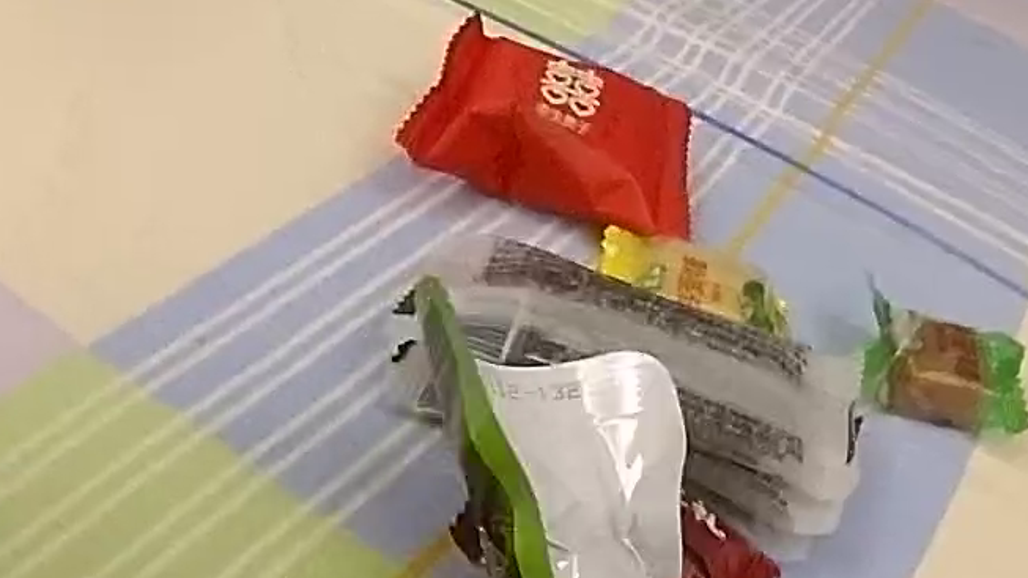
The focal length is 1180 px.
Operator: which way does the red packet move in the image to get to the green-wrapped candy, up or down?
Robot: down
Operator: If the robot picked up the green-wrapped candy, would it need to carry it left or right to reach the red packet?
Robot: left
